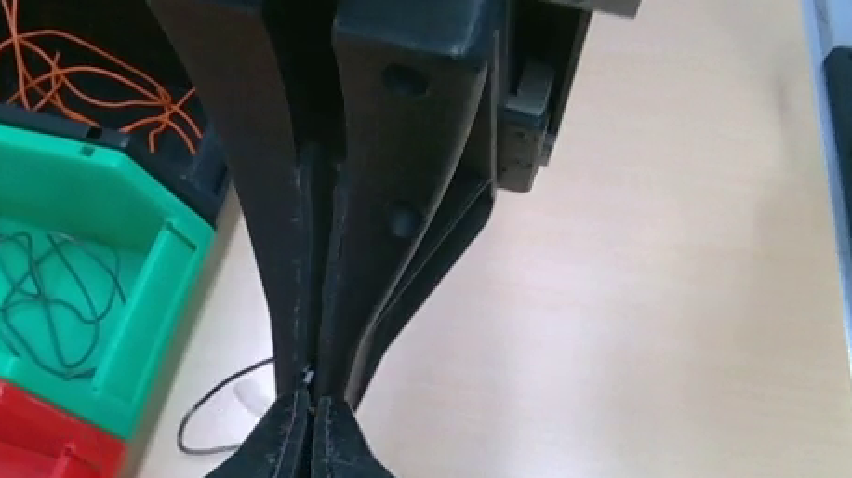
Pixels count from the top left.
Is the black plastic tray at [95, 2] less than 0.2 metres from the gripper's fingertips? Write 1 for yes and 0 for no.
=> 0
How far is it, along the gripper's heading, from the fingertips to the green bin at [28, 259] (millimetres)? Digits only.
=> 203
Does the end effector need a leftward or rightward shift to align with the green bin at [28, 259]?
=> left
